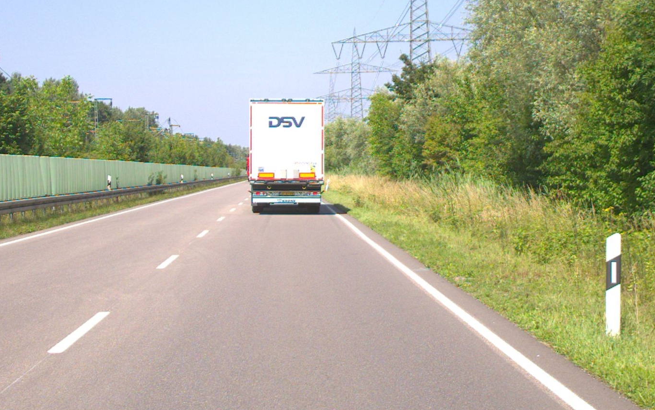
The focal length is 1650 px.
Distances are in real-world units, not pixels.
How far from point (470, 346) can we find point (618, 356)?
1.76 metres

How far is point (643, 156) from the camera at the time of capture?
1342 inches

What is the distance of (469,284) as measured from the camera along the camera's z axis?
72.9ft

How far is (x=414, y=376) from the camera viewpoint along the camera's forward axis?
12434 mm

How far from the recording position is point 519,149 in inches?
1975

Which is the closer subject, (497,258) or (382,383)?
(382,383)

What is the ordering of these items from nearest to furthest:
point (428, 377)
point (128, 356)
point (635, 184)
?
point (428, 377) < point (128, 356) < point (635, 184)

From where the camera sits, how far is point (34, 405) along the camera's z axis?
425 inches

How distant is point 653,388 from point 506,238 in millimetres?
22192

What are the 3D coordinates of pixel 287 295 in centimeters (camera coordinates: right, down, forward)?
(-49, 108, 2004)

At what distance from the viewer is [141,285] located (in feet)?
70.5

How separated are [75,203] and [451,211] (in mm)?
13610

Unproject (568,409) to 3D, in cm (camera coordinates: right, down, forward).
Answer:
(156, 131, 1071)

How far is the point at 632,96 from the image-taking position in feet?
110

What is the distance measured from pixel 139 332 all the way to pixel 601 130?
23532mm

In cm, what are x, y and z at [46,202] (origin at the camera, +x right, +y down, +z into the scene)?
(-775, -6, 4541)

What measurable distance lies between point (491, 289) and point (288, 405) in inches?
416

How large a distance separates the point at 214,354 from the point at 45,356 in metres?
1.39

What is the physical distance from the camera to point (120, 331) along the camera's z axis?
1558 centimetres

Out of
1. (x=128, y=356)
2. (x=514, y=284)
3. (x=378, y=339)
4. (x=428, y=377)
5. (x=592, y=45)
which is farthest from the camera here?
(x=592, y=45)

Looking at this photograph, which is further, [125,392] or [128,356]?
[128,356]

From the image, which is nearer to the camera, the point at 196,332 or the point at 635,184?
the point at 196,332

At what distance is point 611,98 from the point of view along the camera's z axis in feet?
133
